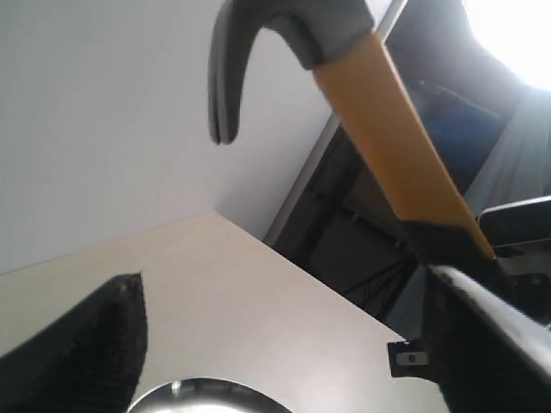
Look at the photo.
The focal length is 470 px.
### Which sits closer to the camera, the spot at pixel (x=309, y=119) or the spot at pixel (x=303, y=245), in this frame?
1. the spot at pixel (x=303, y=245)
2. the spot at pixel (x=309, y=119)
2. the spot at pixel (x=309, y=119)

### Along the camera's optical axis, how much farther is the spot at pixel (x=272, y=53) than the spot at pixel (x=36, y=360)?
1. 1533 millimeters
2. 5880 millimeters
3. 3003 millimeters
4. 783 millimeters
4. 783 millimeters

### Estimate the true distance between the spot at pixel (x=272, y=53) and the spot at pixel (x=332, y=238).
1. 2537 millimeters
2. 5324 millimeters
1. 2537 millimeters

